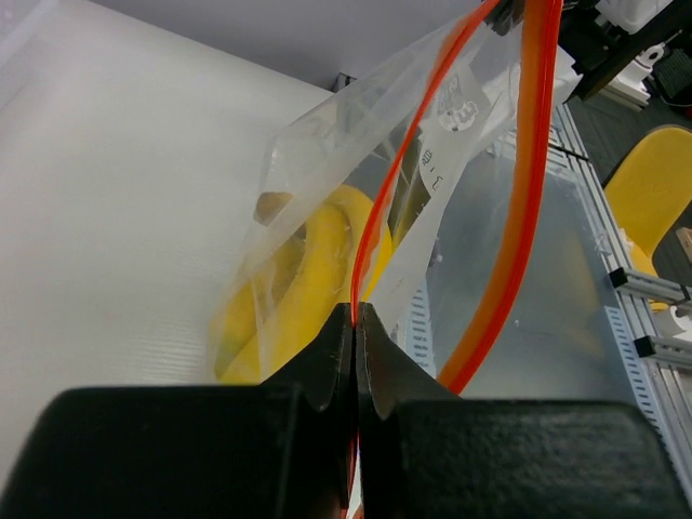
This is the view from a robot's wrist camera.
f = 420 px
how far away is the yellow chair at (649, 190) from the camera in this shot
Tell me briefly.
Its depth is about 1.428 m.
